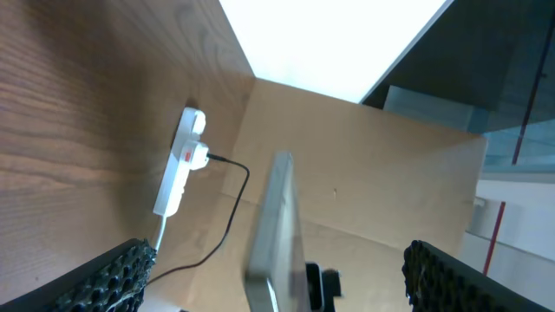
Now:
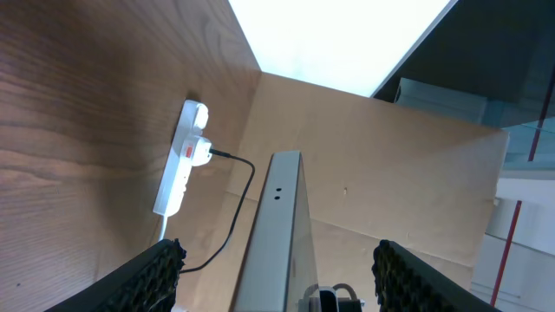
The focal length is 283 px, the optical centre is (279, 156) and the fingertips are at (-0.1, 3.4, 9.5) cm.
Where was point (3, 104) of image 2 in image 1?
[32, 118]
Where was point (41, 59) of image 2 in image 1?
[64, 78]
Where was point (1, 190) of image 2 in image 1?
[27, 193]
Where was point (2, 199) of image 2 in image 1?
[27, 202]
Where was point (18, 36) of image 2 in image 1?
[47, 60]
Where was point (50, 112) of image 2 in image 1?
[69, 124]
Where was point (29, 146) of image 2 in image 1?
[51, 155]
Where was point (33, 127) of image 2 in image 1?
[55, 138]
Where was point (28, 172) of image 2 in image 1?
[49, 177]
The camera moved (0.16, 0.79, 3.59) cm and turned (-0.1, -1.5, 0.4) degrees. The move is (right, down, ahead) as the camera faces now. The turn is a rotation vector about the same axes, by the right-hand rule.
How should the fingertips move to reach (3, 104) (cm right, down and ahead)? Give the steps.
Match in image 1: (32, 118)
Lens distortion: small
Corrected for the turn = (32, 118) rotated by (0.1, 1.5, -0.4) degrees = (44, 120)
Disparity in x = 44 - 3 = 41 px
Pixels from centre = 44 - 279 = -235 px
Depth = (focal length * move right - pixels from centre * move ahead) / disparity = (283 * 0.16 - (-235) * 3.59) / 41 = (45.28 - (-843.65)) / 41 = 888.93 / 41 = 21.7 cm
Right of the camera: about -21.4 cm
Down from the camera: about -4.0 cm
Offset = (right, down, depth) - fingertips = (-21.4, -4.0, 21.7) - (-0.1, 3.4, 9.5) = (-21.3, -7.4, 12.2) cm
Would closing now pinch that exact spot? no
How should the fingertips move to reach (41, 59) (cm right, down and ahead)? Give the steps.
Match in image 1: (64, 78)
Lens distortion: small
Corrected for the turn = (64, 78) rotated by (0.1, 1.5, -0.4) degrees = (75, 80)
Disparity in x = 75 - 41 = 34 px
Pixels from centre = 75 - 279 = -204 px
Depth = (focal length * move right - pixels from centre * move ahead) / disparity = (283 * 0.16 - (-204) * 3.59) / 34 = (45.28 - (-732.36)) / 34 = 777.64 / 34 = 22.9 cm
Right of the camera: about -19.6 cm
Down from the camera: about -8.0 cm
Offset = (right, down, depth) - fingertips = (-19.6, -8.0, 22.9) - (-0.1, 3.4, 9.5) = (-19.5, -11.4, 13.4) cm
Would closing now pinch that exact spot? no
